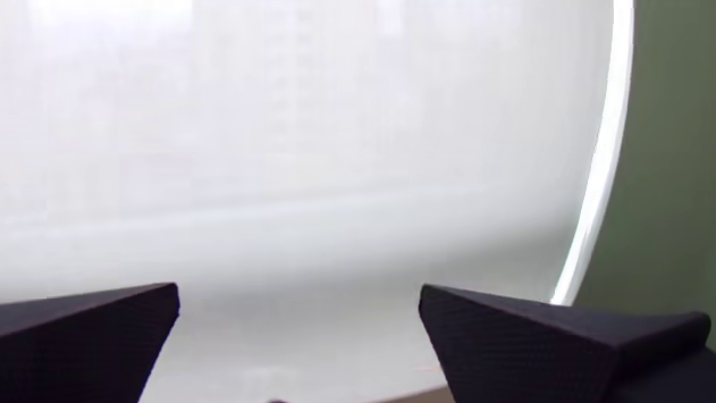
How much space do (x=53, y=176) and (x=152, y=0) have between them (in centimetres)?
19.5

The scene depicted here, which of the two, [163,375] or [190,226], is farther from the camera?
[163,375]

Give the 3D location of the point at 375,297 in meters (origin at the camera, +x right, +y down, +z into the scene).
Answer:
(0.023, 0.119, 0.474)

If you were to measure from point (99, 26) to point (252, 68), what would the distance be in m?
0.15

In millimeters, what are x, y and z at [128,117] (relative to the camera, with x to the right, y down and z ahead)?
(-204, -76, 301)

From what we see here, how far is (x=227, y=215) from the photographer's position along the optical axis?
0.37m

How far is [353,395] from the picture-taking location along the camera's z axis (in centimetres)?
53.8

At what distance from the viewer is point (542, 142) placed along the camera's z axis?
46.9 centimetres

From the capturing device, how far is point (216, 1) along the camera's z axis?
28.8 centimetres

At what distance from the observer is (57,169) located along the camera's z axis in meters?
0.29

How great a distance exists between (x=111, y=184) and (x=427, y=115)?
32.5 centimetres

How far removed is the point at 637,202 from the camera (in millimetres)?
582

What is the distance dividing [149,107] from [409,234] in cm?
31.0

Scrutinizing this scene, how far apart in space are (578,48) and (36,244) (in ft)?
2.28

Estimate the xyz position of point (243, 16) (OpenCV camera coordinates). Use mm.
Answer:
(-96, -162, 302)

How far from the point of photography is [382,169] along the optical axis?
1.335ft

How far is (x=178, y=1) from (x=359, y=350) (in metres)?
0.46

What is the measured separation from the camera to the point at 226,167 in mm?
351

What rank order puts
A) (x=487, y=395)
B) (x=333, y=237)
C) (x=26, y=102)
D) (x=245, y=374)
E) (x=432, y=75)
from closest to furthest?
(x=487, y=395) < (x=26, y=102) < (x=432, y=75) < (x=333, y=237) < (x=245, y=374)

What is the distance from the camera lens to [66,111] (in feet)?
0.90

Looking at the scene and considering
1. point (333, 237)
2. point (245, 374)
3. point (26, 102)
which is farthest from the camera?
point (245, 374)

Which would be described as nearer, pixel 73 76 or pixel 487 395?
pixel 487 395

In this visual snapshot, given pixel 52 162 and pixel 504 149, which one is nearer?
pixel 52 162
